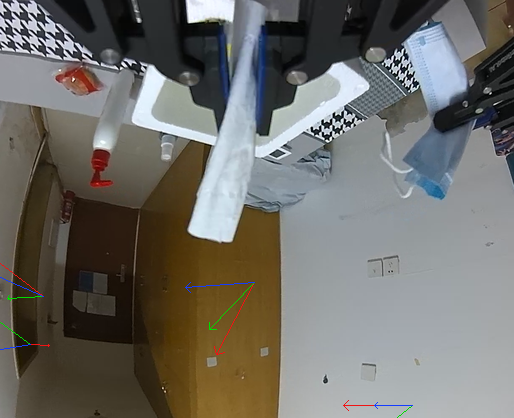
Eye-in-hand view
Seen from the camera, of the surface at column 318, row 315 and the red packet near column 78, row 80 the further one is the surface at column 318, row 315.
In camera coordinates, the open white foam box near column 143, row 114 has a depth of 0.23m.
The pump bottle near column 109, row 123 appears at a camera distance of 0.31m.
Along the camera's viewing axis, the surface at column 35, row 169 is 1.48m out.
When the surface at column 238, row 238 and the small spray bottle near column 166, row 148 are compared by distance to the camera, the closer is the small spray bottle near column 166, row 148.
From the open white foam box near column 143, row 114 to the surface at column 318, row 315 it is 1.40m.
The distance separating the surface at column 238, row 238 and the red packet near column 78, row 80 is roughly 1.35m.
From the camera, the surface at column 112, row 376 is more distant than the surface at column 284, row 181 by 1.32m.
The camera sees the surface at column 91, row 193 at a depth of 2.95m.
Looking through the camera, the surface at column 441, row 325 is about 0.78m away.
